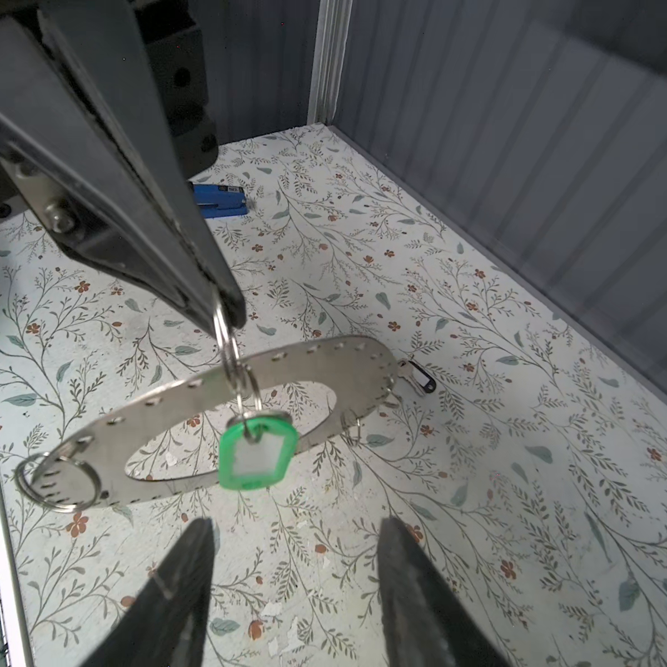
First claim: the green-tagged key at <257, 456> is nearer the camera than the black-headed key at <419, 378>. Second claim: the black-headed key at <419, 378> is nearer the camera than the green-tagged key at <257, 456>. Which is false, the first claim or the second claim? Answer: The second claim
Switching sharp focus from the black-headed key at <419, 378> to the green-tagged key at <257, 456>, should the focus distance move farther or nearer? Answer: Nearer
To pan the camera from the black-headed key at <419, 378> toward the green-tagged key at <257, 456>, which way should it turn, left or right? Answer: Left
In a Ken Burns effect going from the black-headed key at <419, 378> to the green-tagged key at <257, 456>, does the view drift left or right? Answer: Left
